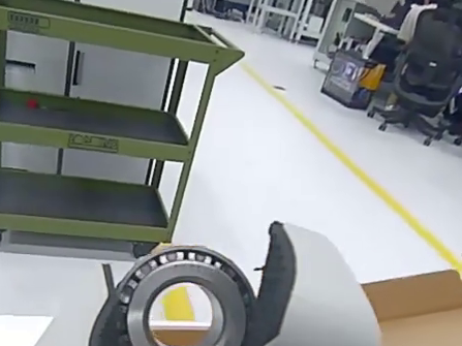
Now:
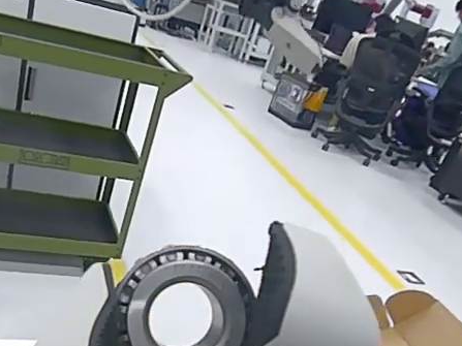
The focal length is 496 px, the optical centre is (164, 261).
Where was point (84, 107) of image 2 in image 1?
[132, 90]
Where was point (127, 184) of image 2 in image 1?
[177, 166]
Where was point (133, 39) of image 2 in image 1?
[182, 19]
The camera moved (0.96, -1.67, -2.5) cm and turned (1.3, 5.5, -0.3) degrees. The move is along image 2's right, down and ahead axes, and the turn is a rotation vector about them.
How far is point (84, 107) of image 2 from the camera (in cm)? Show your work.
In image 1: (132, 90)
Lens distortion: small
Corrected for the turn = (132, 90) rotated by (-1.3, -5.5, 0.3) degrees = (85, 100)
Shift in y = 100 - 107 = -7 px, too small to triangulate
Depth by eye ~ 170.8 cm
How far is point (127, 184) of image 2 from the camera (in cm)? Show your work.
In image 1: (177, 166)
Lens distortion: small
Corrected for the turn = (177, 166) rotated by (-1.3, -5.5, 0.3) degrees = (130, 177)
Shift in y = 177 - 184 = -7 px, too small to triangulate
Depth by eye ~ 200.1 cm
